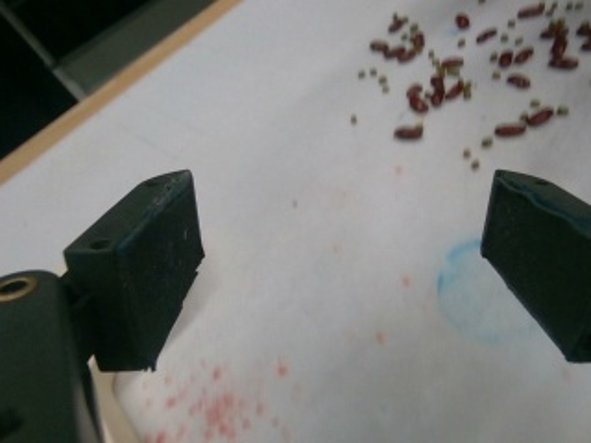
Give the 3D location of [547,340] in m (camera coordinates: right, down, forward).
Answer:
(0.098, 0.046, 0.148)

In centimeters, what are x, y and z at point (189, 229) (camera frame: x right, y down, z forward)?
(-2.7, 0.2, 10.4)

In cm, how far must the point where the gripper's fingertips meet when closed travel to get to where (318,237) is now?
11.1

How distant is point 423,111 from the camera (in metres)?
0.25

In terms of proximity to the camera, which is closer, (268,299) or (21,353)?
(21,353)

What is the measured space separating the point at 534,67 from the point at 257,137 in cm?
18.6

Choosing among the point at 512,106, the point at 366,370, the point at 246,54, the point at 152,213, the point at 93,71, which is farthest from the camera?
the point at 93,71

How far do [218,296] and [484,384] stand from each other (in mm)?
134

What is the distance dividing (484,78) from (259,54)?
20.4 centimetres

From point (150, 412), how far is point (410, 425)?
11.7cm

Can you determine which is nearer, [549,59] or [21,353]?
[21,353]

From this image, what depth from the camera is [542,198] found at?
0.279 ft

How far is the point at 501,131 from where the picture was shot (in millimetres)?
214

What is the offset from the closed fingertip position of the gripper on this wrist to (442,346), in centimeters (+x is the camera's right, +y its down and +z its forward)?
(4.9, 5.6, 5.4)

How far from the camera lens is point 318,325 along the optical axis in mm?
186

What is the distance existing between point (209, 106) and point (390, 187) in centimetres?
18.9

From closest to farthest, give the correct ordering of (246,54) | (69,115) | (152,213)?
1. (152,213)
2. (246,54)
3. (69,115)

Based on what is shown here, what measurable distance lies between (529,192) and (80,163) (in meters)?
0.36

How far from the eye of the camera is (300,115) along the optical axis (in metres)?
0.29

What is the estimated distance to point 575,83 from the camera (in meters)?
0.22

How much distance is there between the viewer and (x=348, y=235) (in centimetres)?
21.1

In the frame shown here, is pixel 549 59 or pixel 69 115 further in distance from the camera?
pixel 69 115

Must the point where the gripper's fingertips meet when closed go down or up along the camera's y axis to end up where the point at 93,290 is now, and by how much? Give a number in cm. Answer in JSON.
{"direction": "down", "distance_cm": 1.7}

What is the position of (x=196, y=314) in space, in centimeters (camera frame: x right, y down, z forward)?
(-5.1, 4.9, 21.3)

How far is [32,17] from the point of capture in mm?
1361

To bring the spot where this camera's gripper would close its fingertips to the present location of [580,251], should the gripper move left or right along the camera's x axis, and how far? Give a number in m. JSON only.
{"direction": "right", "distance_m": 0.043}

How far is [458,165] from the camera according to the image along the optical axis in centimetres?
21.4
